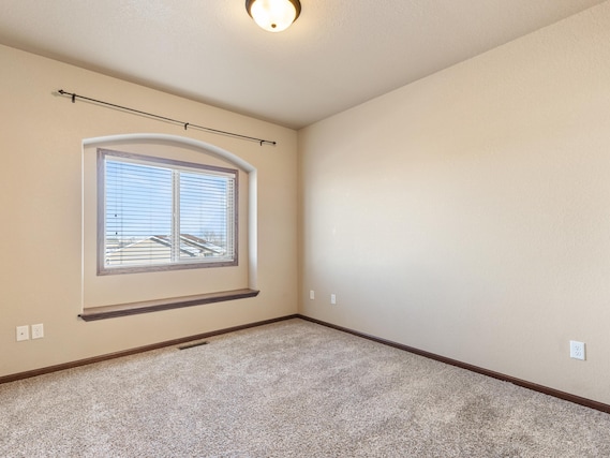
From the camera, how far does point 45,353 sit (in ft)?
9.06

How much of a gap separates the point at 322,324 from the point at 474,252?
2.22 metres

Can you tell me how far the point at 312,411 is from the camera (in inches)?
85.4

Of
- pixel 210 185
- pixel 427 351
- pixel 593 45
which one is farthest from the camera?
pixel 210 185

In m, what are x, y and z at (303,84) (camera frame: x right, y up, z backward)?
(-0.01, 1.49, -3.32)

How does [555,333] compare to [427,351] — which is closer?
[555,333]

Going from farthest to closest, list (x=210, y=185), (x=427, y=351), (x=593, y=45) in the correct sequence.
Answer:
(x=210, y=185) → (x=427, y=351) → (x=593, y=45)

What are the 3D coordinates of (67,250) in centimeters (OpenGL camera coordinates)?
(-216, -19, -288)

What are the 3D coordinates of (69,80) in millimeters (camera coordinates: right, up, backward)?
(-2146, 1345, -2894)

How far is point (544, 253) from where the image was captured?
8.06ft

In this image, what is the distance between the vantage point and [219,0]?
2.13 m

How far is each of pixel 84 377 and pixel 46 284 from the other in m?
0.86

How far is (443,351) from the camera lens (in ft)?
10.0

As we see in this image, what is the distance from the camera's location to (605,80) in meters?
2.21

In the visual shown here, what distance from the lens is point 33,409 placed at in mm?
2177

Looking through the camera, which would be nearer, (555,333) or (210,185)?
(555,333)

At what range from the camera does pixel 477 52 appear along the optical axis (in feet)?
9.10

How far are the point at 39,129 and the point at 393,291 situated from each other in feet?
12.1

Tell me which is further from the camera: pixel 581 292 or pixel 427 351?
pixel 427 351

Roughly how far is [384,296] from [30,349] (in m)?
3.34

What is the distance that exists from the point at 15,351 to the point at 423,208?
12.6 feet

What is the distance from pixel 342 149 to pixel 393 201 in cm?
104

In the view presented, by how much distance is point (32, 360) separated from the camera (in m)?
2.70
